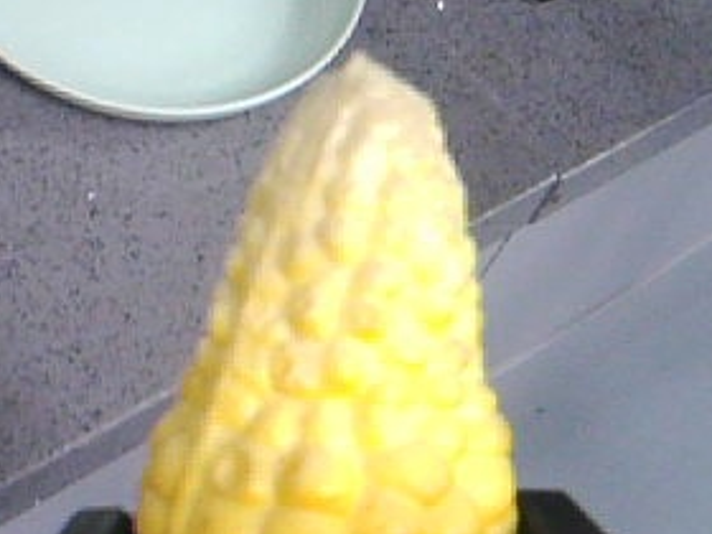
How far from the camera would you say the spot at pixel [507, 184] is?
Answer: roughly 22.0in
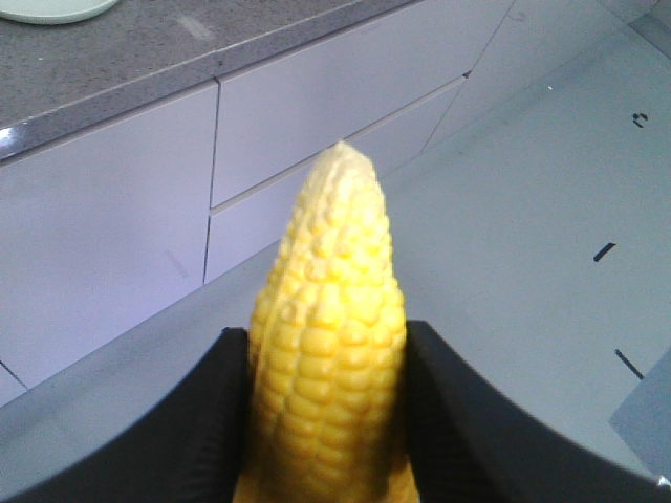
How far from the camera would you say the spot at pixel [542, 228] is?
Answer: roughly 66.7in
